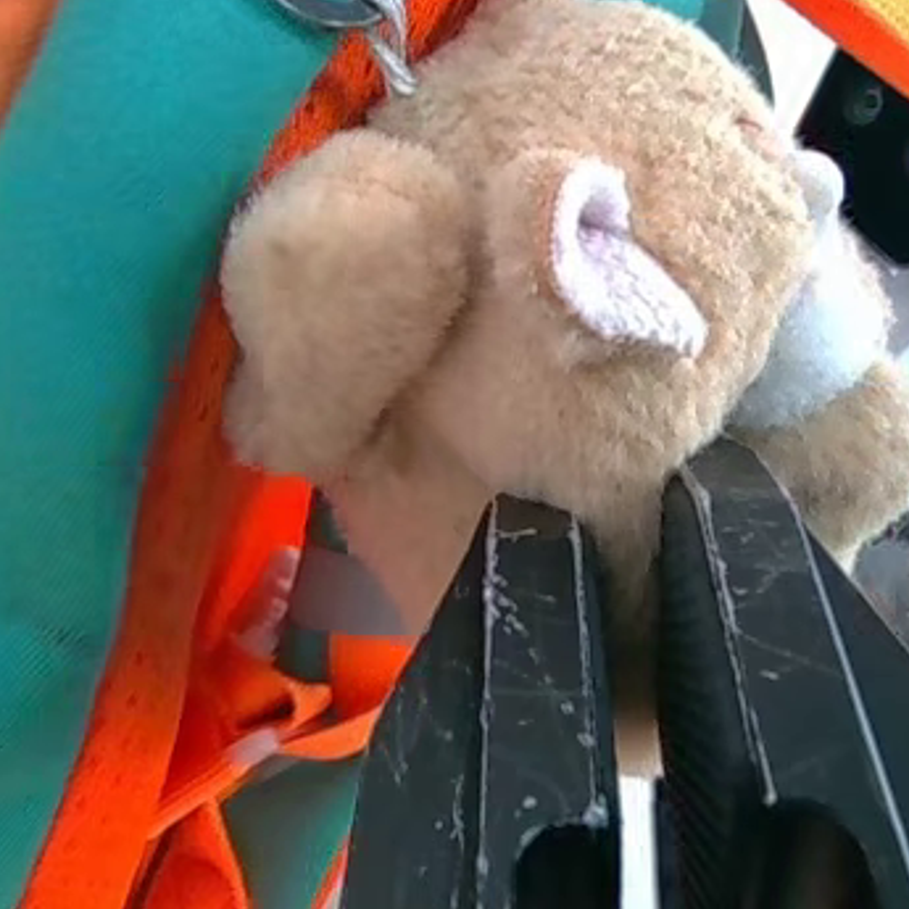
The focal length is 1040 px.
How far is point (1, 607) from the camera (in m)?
0.094
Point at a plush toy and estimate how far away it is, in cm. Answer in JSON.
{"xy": [570, 296], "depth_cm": 8.6}
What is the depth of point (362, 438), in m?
0.097
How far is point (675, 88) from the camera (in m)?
0.094
